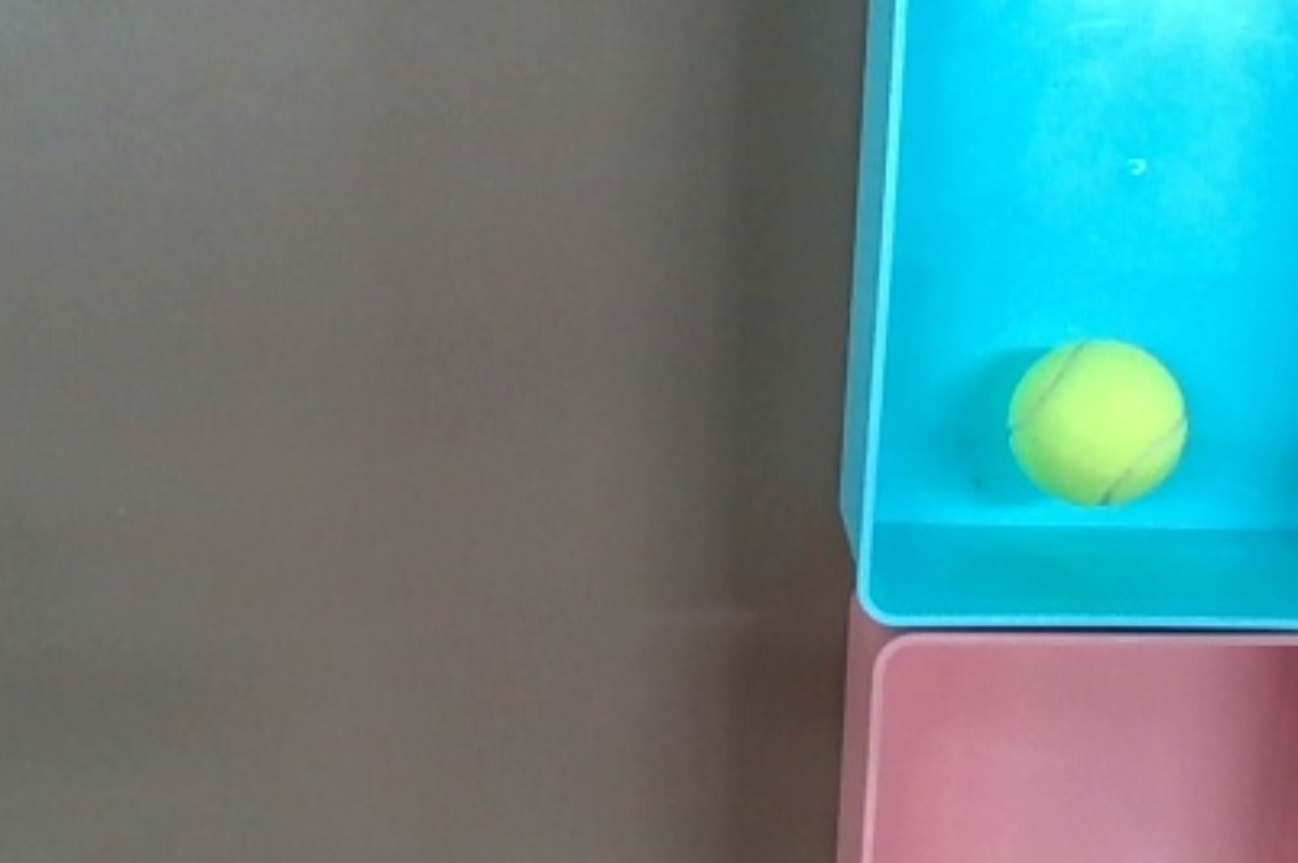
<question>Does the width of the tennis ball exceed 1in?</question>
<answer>yes</answer>
